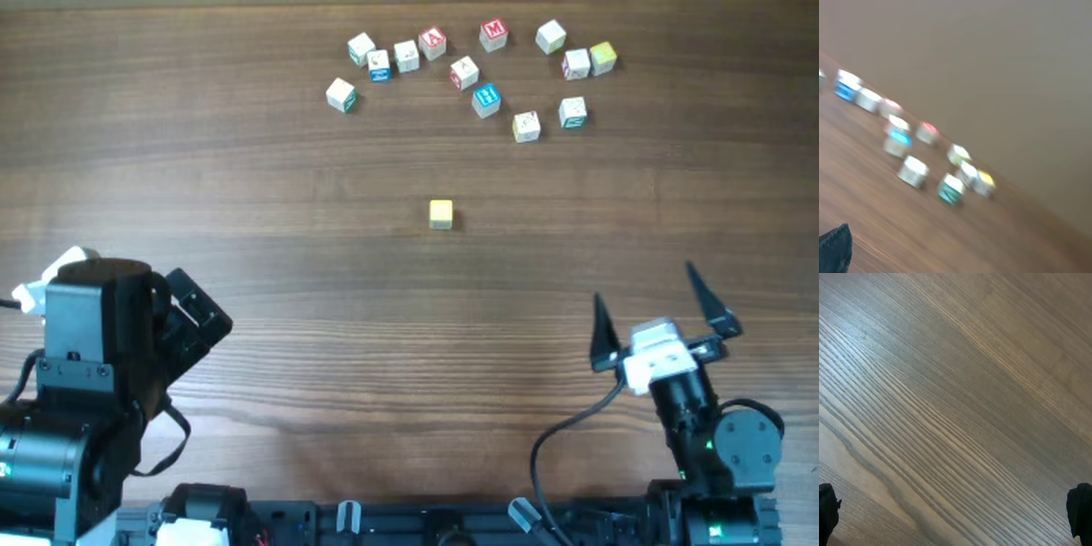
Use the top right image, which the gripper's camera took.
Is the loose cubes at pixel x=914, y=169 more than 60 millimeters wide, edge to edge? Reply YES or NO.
NO

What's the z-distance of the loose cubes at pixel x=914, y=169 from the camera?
Looks like 41 centimeters.

